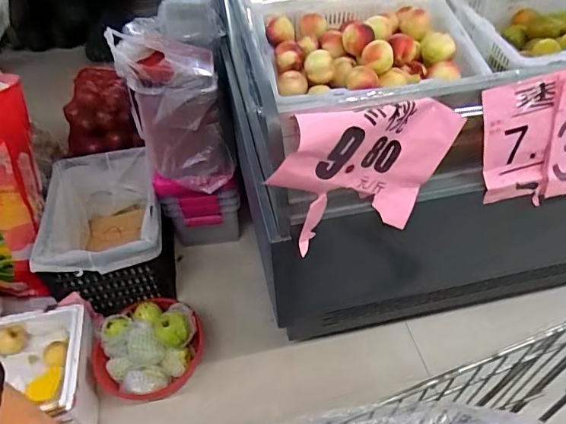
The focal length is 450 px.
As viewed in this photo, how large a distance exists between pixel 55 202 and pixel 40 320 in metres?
0.569

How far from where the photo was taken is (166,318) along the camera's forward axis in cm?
126.9

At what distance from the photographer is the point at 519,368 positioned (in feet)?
1.678

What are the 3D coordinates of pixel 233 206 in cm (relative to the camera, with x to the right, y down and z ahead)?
(-16.4, -1.9, 148.8)

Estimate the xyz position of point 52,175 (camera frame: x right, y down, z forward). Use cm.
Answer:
(-84.7, -13.6, 164.2)

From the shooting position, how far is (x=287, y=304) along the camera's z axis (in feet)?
3.817

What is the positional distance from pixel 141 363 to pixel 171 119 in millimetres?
691

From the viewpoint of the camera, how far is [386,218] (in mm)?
739

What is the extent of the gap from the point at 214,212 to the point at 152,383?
1.860 ft

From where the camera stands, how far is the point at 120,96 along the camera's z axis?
69.15 inches

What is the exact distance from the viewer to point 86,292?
54.76 inches

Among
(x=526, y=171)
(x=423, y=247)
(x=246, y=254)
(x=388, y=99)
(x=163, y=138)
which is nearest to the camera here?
(x=388, y=99)

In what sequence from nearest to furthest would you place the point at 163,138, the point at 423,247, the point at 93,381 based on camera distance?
1. the point at 423,247
2. the point at 93,381
3. the point at 163,138

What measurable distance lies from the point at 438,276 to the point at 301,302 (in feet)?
1.149

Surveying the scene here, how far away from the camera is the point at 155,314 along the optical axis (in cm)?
128.5

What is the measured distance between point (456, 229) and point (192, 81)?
76.5 cm

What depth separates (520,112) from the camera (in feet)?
2.342

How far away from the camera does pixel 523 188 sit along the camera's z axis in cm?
78.1

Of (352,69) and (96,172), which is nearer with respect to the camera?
(352,69)

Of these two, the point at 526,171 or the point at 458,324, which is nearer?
the point at 526,171

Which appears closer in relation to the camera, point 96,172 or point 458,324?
point 458,324

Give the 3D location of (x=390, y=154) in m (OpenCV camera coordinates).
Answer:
(0.169, -0.090, 0.702)

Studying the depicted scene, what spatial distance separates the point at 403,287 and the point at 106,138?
1.293 metres
